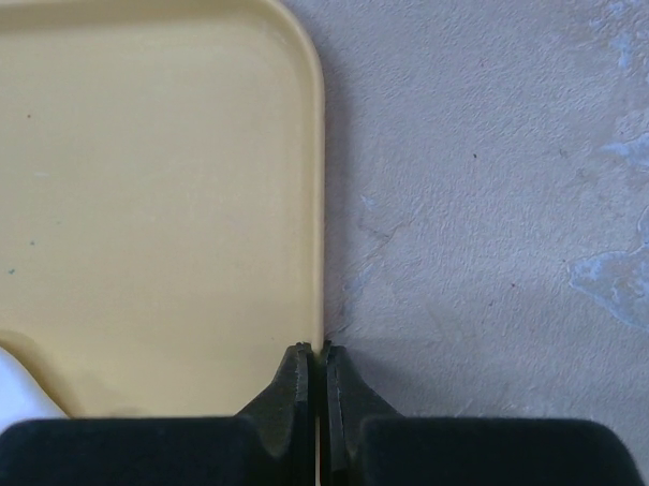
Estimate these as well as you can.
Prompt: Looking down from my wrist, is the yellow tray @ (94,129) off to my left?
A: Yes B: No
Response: A: Yes

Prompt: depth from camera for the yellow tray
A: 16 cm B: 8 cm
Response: A: 16 cm

